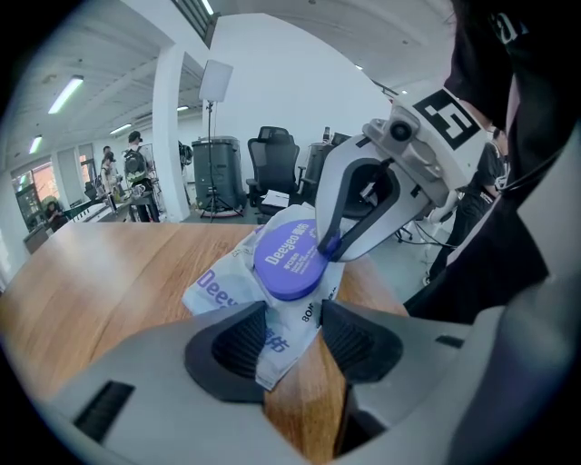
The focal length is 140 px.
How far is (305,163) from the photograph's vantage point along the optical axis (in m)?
2.085

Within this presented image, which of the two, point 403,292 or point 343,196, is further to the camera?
point 403,292

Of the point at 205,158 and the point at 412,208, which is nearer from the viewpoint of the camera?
the point at 412,208

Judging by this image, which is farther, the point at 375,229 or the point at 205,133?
the point at 205,133

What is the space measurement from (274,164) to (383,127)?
1.508 metres

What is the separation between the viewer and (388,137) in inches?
3.38

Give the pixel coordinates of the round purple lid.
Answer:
(289, 258)

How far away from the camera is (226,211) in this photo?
1802 mm

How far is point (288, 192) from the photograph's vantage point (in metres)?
1.541

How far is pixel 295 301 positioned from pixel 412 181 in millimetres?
133

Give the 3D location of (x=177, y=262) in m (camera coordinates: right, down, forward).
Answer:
(-0.150, 0.037, 0.145)

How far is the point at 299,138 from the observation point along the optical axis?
194.3 cm

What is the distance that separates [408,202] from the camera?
0.086m

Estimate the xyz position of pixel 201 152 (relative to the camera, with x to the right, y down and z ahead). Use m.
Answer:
(-1.110, -0.980, 1.333)

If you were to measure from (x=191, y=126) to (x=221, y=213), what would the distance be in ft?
12.989

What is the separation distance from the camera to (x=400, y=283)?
1233 mm

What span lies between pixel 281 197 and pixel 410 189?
4.317ft

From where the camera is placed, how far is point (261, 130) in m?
1.190
